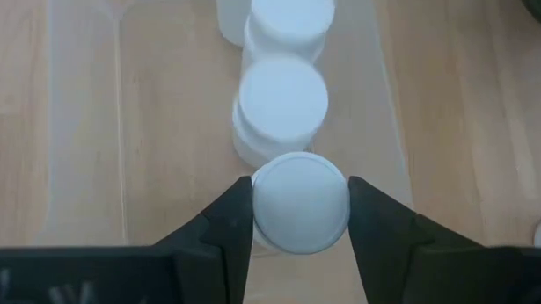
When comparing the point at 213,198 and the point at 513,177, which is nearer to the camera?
the point at 213,198

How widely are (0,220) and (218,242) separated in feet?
0.54

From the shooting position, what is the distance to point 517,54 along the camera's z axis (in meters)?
0.21

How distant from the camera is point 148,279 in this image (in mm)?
34

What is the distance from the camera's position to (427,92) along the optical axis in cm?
19.7

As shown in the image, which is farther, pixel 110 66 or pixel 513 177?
pixel 513 177

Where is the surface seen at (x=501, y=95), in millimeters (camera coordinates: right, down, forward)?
(168, -41, 205)

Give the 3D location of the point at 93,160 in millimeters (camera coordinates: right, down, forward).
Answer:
(-103, 5, 162)

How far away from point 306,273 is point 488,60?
7.99 inches

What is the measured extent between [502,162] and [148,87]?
9.57 inches

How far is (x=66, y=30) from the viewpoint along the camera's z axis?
6.77 inches

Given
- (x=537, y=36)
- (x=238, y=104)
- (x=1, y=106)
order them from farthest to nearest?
(x=537, y=36) > (x=1, y=106) > (x=238, y=104)

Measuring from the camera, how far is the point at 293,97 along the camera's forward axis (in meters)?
0.10

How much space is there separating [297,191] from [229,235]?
35 mm

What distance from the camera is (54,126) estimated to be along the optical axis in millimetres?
162

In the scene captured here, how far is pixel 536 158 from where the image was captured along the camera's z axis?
19.9 cm

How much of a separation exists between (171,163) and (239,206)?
10.1cm

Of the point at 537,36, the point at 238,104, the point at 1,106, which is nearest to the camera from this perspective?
the point at 238,104

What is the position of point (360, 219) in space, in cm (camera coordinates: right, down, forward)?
(2.6, 2.0, 8.3)

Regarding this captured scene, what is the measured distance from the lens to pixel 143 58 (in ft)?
0.57

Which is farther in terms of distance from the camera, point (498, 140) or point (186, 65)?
point (498, 140)

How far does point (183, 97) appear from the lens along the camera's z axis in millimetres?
174

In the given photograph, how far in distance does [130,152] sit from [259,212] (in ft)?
0.36
